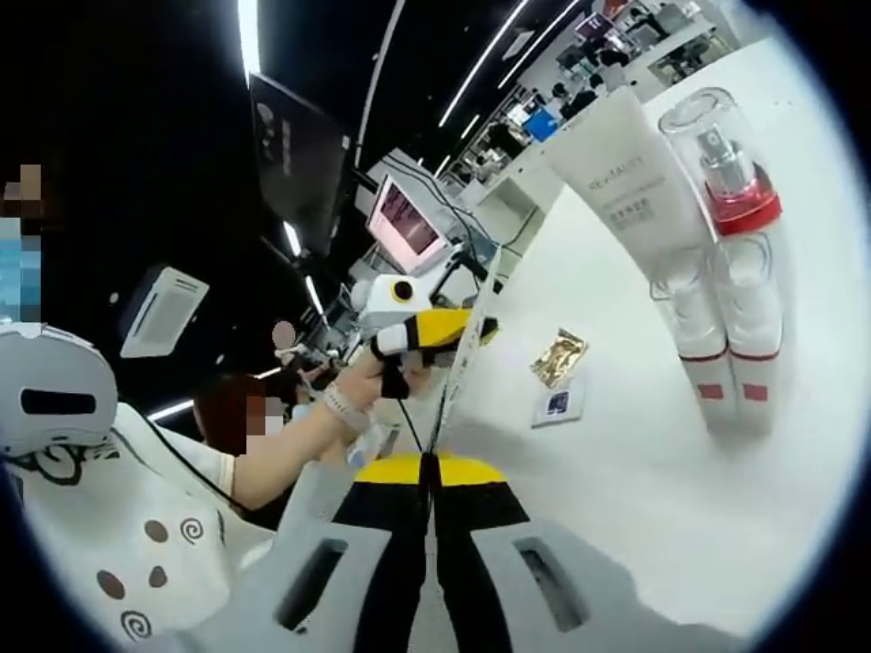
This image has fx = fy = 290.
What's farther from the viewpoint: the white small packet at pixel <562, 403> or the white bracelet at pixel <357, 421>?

The white bracelet.

